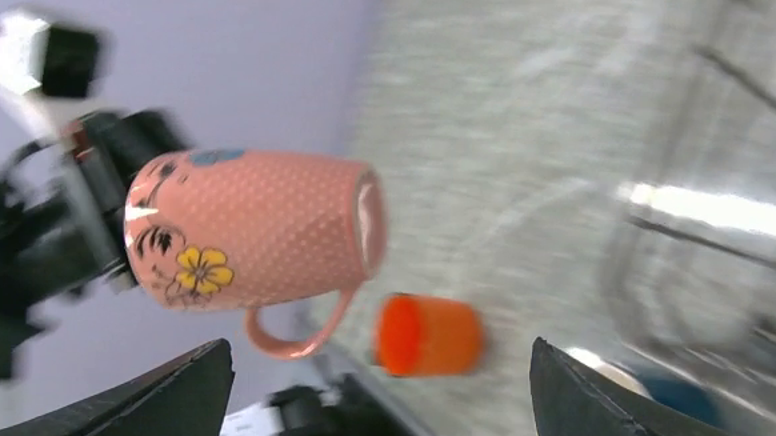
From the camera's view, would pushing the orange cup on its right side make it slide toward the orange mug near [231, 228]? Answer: yes
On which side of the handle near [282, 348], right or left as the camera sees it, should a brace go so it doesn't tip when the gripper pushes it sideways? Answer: left
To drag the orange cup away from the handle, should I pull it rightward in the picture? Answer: yes
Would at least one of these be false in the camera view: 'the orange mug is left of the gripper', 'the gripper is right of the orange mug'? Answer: no
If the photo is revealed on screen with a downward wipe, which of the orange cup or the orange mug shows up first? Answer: the orange mug
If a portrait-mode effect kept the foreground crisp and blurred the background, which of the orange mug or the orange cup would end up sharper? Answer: the orange mug
